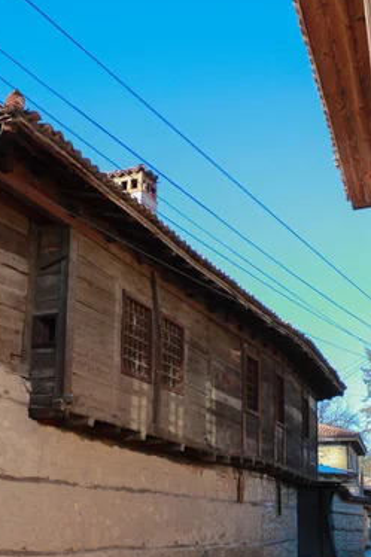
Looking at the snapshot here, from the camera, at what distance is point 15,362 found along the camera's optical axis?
8.59 meters

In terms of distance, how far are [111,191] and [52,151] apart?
1.17 m

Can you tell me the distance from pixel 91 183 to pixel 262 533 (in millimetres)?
10544

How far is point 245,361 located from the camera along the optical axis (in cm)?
1505

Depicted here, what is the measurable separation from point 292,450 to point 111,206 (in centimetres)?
1072

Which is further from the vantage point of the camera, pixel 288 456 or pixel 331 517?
pixel 331 517

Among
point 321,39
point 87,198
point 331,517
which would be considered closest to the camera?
point 321,39

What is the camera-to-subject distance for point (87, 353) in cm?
936

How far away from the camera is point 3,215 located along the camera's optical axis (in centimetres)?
896

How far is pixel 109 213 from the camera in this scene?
32.9 ft

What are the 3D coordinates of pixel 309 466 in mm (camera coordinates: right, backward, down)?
(3662, -20073, 5575)

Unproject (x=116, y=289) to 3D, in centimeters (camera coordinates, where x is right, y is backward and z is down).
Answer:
(-102, -1038, 17)

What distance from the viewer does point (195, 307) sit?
13.0 m

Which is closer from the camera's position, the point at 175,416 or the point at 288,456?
the point at 175,416

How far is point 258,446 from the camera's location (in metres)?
15.3

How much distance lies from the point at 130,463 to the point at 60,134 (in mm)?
5064

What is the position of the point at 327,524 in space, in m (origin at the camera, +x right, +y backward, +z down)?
(5.25, -24.94, 9.14)

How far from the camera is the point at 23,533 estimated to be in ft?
26.3

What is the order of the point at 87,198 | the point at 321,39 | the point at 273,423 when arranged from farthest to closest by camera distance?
the point at 273,423
the point at 87,198
the point at 321,39

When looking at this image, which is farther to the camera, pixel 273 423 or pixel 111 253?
pixel 273 423

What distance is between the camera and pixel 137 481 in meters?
10.7

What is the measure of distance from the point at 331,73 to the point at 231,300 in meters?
6.58

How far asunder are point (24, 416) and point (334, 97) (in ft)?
17.1
